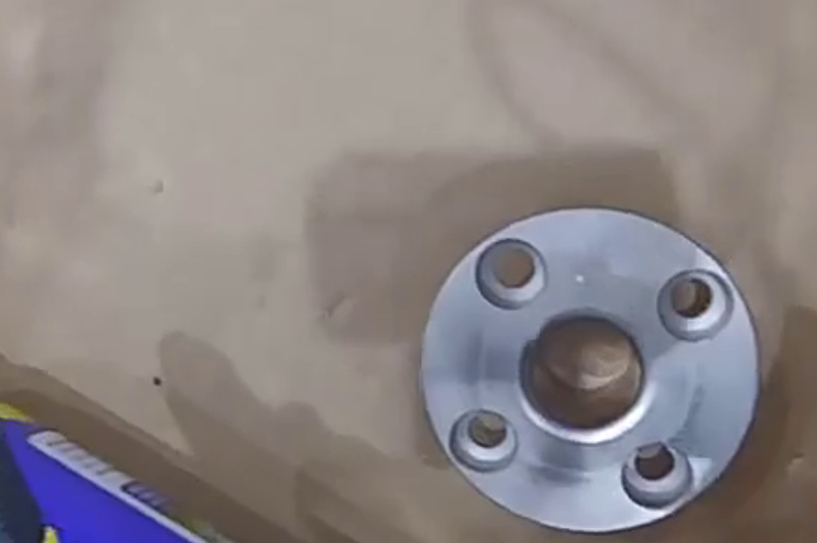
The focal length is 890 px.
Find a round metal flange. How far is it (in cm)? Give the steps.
Location: (592, 346)
Edges: (422, 370), (758, 370)
Span in the image = 758 - 422 = 336 px
Real span ≈ 5.6 cm
Distance from the camera = focal length × real span / span in the image = 890 × 5.6 / 336 = 14.8 cm
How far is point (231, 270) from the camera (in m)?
0.178
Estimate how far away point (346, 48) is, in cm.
16.4
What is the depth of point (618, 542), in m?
0.179
